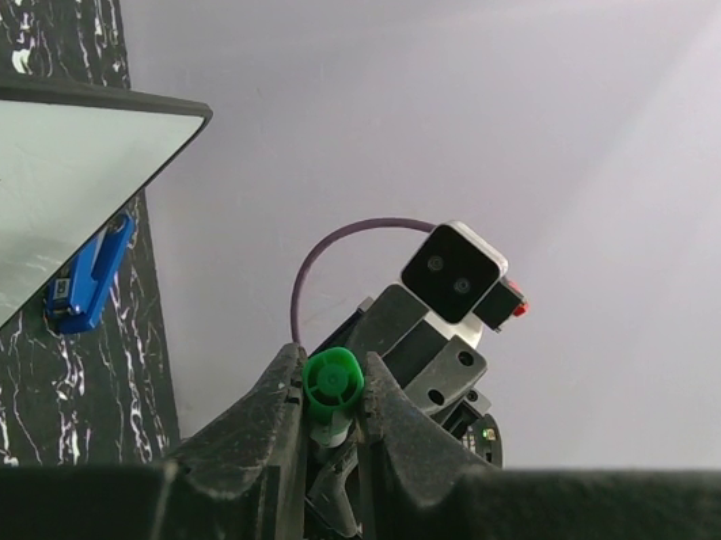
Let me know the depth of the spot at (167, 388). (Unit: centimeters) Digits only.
72.7

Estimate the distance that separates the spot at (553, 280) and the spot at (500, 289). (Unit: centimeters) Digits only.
47.6

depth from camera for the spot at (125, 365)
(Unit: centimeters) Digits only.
61.6

